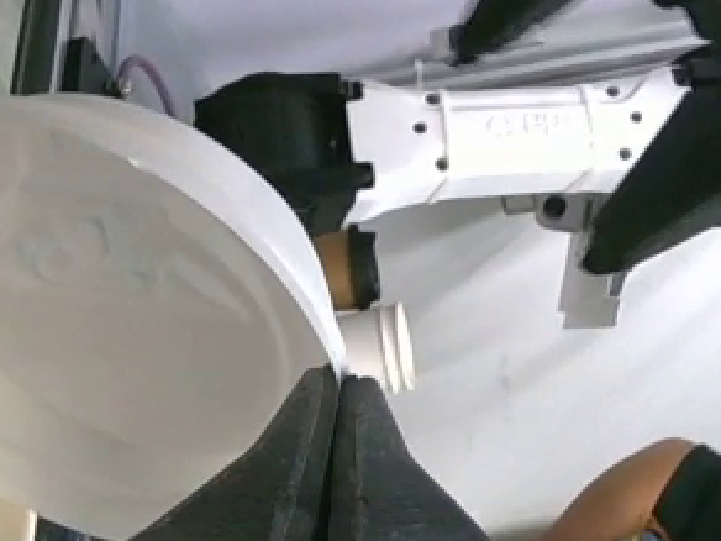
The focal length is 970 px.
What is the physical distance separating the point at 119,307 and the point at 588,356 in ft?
4.89

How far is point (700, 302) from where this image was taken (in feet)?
4.85

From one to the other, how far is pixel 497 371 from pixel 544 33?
3.022 ft

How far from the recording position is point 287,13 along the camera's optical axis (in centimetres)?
81.9

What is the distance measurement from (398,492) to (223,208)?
58 millimetres

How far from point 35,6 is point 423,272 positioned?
87.9 centimetres

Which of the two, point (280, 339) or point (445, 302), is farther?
point (445, 302)

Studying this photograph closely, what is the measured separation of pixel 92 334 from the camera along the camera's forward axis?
165 millimetres

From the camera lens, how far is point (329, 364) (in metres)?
0.14

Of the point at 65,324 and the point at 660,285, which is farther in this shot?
the point at 660,285

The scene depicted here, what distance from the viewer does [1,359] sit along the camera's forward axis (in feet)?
0.55

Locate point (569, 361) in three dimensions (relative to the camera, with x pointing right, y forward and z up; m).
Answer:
(0.347, 1.596, -0.152)

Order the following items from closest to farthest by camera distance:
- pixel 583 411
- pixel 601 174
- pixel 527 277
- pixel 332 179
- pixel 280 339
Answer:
1. pixel 280 339
2. pixel 332 179
3. pixel 601 174
4. pixel 527 277
5. pixel 583 411

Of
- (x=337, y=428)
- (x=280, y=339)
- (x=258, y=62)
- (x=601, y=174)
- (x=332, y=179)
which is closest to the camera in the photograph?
(x=337, y=428)

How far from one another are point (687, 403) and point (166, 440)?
5.503 feet

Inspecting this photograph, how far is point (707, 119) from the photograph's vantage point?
0.789 ft

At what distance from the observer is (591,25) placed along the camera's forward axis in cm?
76.0

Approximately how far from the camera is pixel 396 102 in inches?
19.54

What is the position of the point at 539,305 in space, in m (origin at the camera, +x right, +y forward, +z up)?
(0.271, 1.455, -0.052)

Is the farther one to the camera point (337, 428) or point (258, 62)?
point (258, 62)

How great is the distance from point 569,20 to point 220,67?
1.000ft

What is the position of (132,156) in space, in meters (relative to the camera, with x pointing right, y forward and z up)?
(-0.032, 0.135, 0.016)

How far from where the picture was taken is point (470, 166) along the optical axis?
0.50 meters
